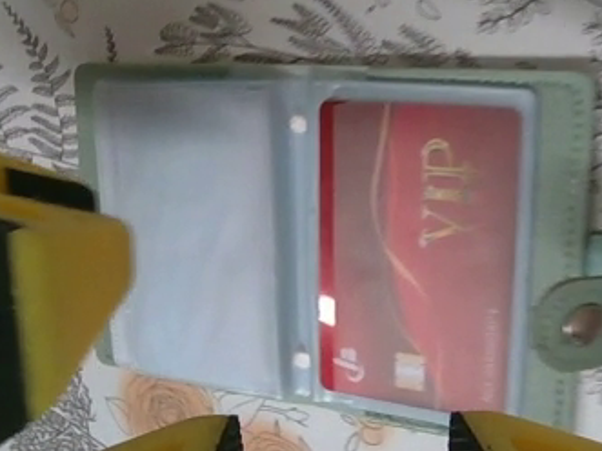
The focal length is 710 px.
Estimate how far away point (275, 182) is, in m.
0.202
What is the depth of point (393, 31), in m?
0.190
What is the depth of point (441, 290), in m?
0.191
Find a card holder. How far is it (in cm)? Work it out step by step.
Pixel: (362, 239)
Opposite edges: (358, 410), (366, 68)
Apparent size = sqrt((366 - 358)^2 + (410 - 68)^2) = 342 px
Real size: about 9.9 cm
Distance from the camera = focal length * real size / apparent size = 710 * 9.9 / 342 = 20.6 cm
